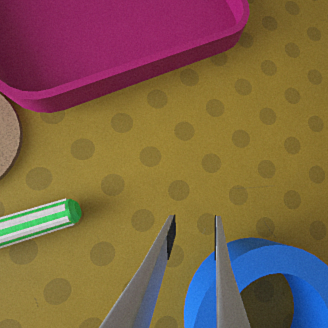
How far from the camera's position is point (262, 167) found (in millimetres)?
204

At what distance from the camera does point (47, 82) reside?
0.707ft

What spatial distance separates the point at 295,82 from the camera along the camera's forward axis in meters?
0.22

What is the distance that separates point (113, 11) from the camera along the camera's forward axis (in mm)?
229

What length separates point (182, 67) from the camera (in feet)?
0.73

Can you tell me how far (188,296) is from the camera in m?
0.18

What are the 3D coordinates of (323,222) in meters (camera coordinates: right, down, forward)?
(0.149, 0.055, 0.194)

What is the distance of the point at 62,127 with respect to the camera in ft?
0.69

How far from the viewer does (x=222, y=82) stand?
221mm

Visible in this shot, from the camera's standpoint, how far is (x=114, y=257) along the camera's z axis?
0.628ft

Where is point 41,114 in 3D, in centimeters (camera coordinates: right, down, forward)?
(-9.1, -3.8, 21.4)
